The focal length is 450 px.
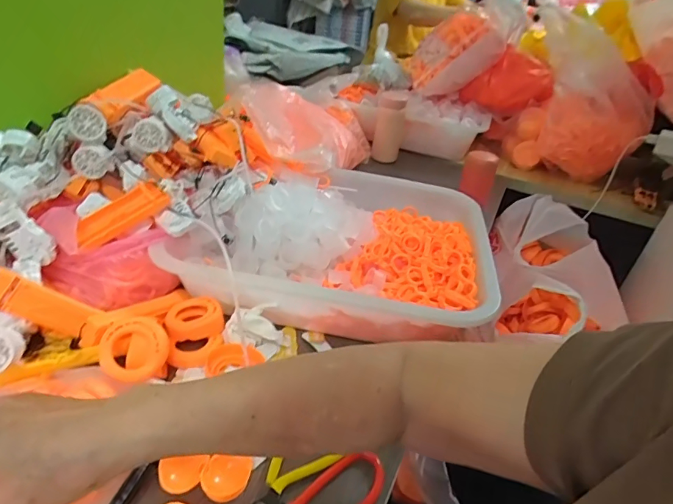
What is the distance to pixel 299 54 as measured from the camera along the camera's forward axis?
2584mm

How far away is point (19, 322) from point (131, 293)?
0.330 ft

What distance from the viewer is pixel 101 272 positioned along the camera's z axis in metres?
0.458

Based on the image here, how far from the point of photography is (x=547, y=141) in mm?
885

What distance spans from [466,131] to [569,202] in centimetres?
24.9

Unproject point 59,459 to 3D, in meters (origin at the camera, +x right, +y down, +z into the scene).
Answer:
(-0.144, 0.108, 0.233)

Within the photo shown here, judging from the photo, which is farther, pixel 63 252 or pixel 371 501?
pixel 63 252

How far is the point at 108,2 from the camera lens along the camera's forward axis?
27.26 inches

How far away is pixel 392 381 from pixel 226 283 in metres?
0.224

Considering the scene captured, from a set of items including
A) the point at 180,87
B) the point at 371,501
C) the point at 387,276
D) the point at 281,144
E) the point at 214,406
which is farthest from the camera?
the point at 180,87

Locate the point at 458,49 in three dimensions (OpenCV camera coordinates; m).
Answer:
(0.248, -0.412, 0.910)

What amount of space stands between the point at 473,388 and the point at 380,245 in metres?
0.297

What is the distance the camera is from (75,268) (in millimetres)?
452

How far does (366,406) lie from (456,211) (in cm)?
39.5

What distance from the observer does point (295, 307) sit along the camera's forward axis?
0.474 metres

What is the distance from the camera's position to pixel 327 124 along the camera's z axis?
0.744 metres

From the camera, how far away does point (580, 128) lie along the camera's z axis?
837mm

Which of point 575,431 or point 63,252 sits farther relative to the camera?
point 63,252

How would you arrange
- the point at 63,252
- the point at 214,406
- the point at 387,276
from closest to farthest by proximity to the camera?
the point at 214,406 < the point at 63,252 < the point at 387,276

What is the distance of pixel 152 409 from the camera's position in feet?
0.852

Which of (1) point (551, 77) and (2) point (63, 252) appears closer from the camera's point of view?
(2) point (63, 252)

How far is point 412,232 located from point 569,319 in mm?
374

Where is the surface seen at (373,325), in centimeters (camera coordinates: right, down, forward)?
(3.9, 7.7, 47.2)
